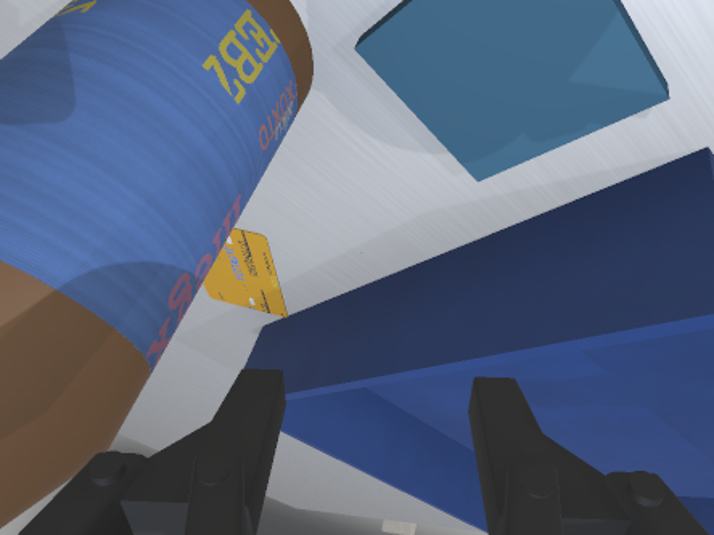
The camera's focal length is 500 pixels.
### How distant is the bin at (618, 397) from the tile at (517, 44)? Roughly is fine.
Around 0.22 metres.

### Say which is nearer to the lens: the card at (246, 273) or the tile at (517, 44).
Looks like the tile.

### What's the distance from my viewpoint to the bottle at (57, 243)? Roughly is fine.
It's 0.09 metres away.

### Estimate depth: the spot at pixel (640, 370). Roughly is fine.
Somewhere near 0.25 metres.

